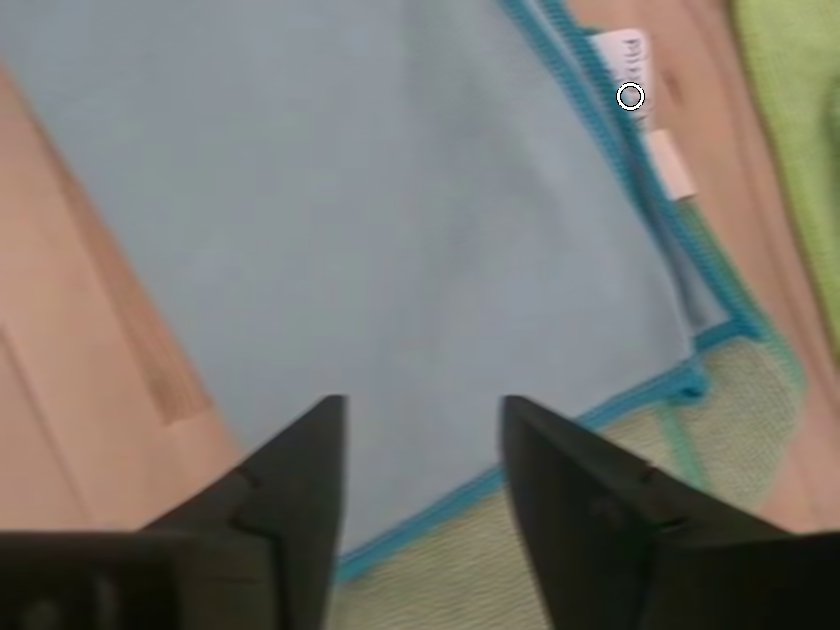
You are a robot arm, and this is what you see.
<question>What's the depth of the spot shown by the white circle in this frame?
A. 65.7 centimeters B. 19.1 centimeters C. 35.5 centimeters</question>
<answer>B.</answer>
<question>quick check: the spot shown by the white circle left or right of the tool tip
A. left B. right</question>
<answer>B.</answer>
